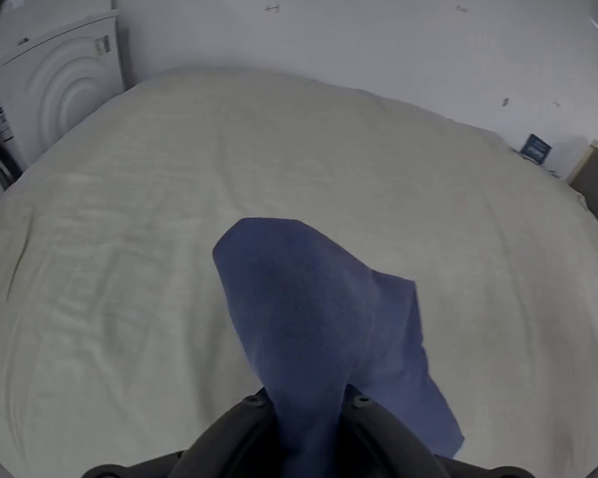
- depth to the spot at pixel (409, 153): 49.0 cm.
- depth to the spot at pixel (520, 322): 26.2 cm.
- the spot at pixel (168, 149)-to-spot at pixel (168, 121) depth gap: 7.4 cm.
